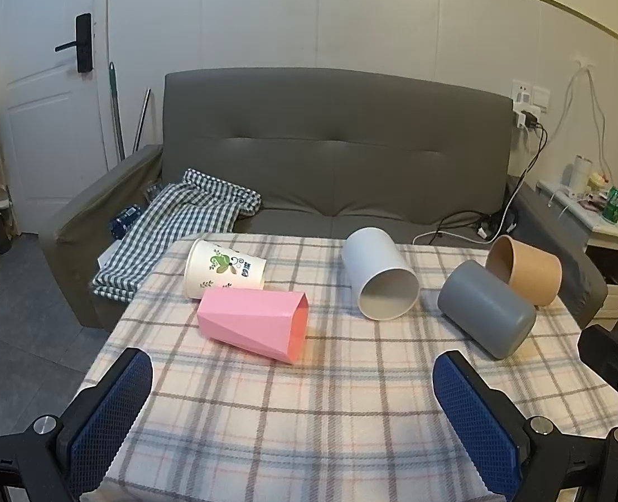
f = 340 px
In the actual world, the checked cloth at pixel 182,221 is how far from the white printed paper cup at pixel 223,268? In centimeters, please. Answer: 57.7 cm
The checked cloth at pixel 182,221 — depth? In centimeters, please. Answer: 86.7 cm
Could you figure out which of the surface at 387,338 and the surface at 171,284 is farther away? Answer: The surface at 171,284
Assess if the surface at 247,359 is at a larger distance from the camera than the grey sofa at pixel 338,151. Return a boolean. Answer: False
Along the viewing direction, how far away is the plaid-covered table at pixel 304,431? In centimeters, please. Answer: 25.3 cm
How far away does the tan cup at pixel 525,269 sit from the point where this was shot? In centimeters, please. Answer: 36.2 cm
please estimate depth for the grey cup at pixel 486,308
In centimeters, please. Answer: 31.9 cm
